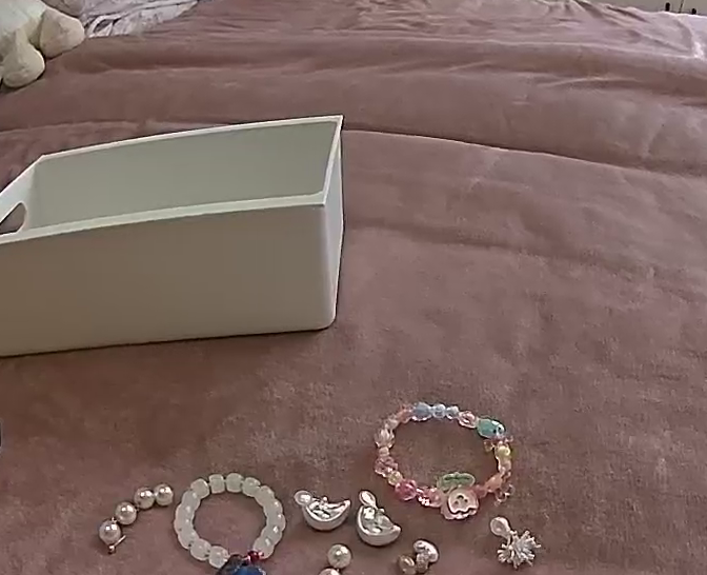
Relative to the camera, the spot at <650, 131> sits at a depth of 68.4 cm.
The spot at <411, 392> sits 38.9 cm from the camera.
The camera is separated from the spot at <350, 242> by 54.2 cm.
The image puts the spot at <387, 311> at a depth of 45.7 cm.
The distance from the camera to the empty white box at <156, 241> is 40.1 cm.
